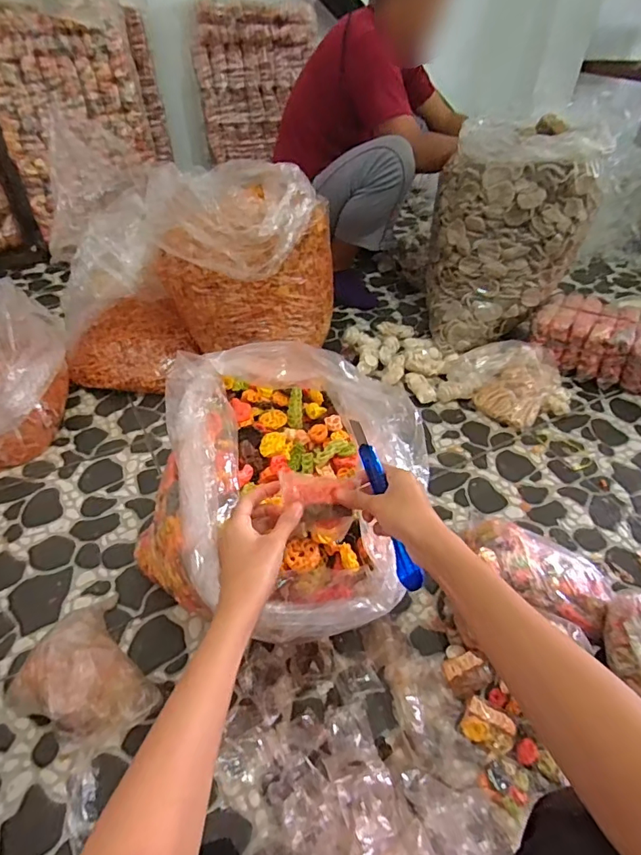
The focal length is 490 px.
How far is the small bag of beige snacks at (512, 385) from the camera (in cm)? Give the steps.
Endpoints: (439, 395), (569, 395)
Real size ≈ 32.8 cm
Size in pixels = 569 - 439 = 130 px
Depth = focal length * real size / size in pixels = 490 * 32.8 / 130 = 123.6 cm
